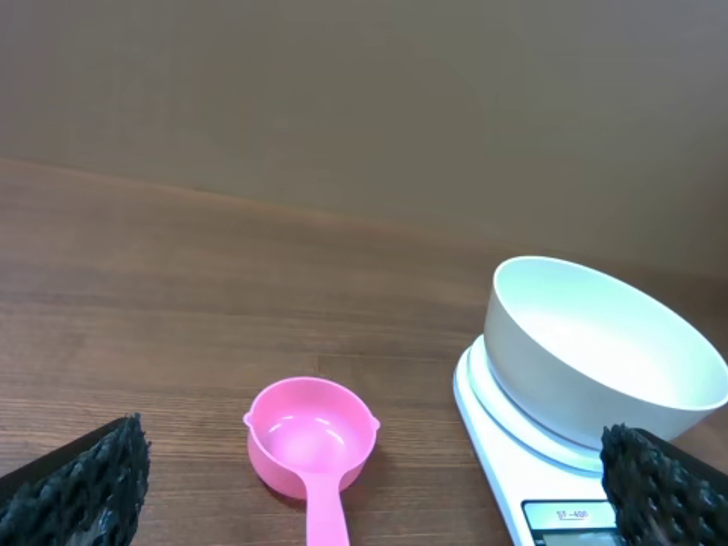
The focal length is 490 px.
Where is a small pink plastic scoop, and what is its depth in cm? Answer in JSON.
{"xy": [311, 422], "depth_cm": 31.2}
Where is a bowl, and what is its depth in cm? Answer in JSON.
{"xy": [604, 363], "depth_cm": 40.6}
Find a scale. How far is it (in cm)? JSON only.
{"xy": [543, 470], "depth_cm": 31.3}
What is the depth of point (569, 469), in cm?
32.0
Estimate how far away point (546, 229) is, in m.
0.714
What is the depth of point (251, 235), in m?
0.521
